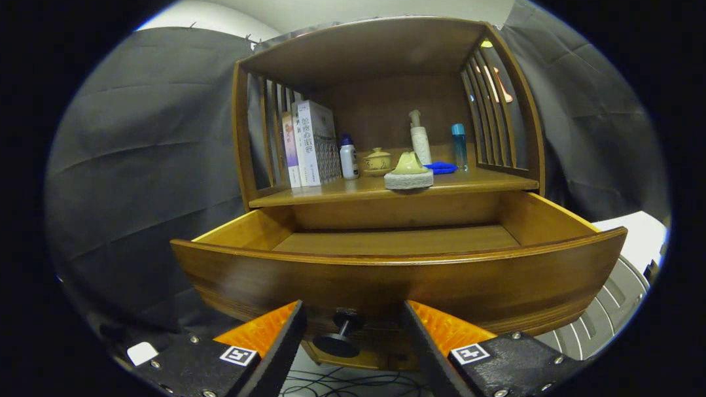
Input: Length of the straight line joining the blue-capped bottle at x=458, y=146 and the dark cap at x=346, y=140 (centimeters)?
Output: 30.8 cm
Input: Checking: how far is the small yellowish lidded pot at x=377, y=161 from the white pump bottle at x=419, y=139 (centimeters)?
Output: 14.1 cm
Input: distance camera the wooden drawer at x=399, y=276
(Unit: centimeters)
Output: 12.4 cm
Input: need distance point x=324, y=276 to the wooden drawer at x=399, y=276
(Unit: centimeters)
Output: 5.1 cm
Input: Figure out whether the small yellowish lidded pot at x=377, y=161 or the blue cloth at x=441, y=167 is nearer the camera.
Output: the blue cloth
